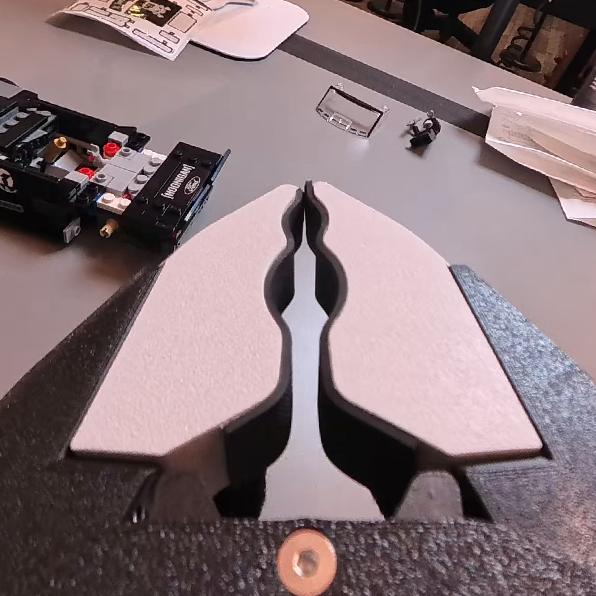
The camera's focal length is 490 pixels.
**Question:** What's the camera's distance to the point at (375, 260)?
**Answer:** 97 millimeters

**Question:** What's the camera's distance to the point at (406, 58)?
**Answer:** 475 millimeters

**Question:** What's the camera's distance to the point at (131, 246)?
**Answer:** 237 millimeters

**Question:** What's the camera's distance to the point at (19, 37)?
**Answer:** 329 millimeters

